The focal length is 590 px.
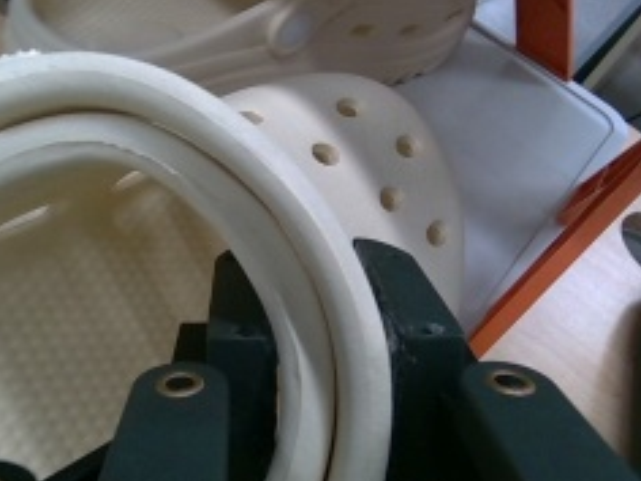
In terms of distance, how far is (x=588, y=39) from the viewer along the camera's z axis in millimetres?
1509

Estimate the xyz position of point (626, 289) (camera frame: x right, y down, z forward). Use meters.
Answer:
(0.148, 0.024, 0.302)

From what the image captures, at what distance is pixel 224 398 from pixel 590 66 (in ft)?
5.428

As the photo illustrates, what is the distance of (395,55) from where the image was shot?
0.997 ft

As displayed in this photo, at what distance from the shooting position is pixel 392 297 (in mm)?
92

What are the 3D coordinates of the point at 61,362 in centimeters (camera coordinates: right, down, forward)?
(-6.3, 3.0, 13.6)

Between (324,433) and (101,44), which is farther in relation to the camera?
(101,44)

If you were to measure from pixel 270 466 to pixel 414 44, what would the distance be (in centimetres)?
27.0

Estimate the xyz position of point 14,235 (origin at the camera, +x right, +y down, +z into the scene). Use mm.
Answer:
(-65, -1, 121)

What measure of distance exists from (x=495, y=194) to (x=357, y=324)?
0.234 m

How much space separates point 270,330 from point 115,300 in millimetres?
74

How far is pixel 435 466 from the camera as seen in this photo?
3.14 inches

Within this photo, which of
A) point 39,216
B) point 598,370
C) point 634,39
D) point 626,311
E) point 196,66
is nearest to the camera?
point 39,216

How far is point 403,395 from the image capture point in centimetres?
8.0

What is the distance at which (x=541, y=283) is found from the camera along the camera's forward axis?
21.7 cm

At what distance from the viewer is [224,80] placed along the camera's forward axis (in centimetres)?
22.6

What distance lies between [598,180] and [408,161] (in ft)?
0.410

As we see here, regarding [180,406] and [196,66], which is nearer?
[180,406]

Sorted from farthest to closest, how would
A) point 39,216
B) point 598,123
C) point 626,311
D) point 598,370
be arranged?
1. point 598,123
2. point 626,311
3. point 598,370
4. point 39,216

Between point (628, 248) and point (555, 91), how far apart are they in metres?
0.105

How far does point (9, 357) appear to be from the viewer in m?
0.127

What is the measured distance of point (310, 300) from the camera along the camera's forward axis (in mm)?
84
